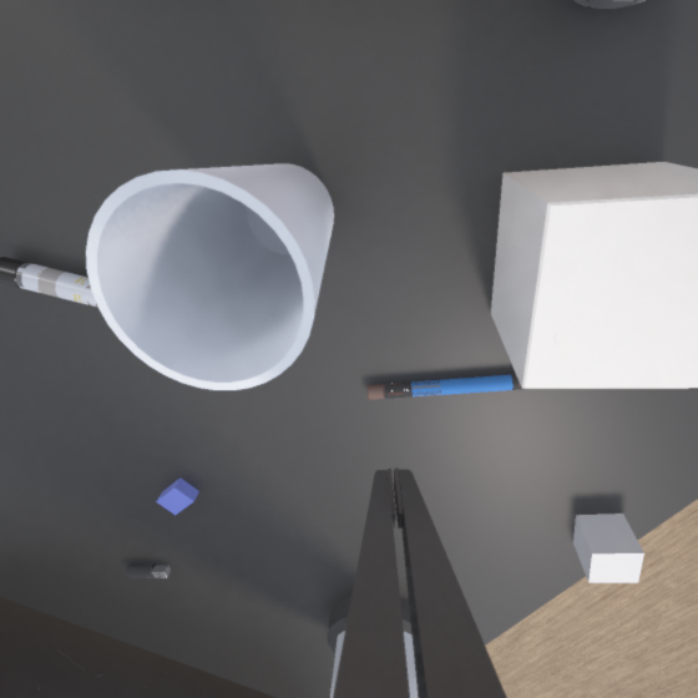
The z-distance from the camera to the box at (600, 276) is one hundred thirty-nine millimetres.
The z-distance from the camera to the cup at (212, 269) is one hundred seventy-six millimetres.
The z-distance from the camera to the pen at (444, 387) is two hundred forty millimetres.
The z-distance from the camera to the spot at (550, 318) is one hundred forty-eight millimetres.
The z-distance from the camera to the block at (607, 549) is two hundred sixty-four millimetres.
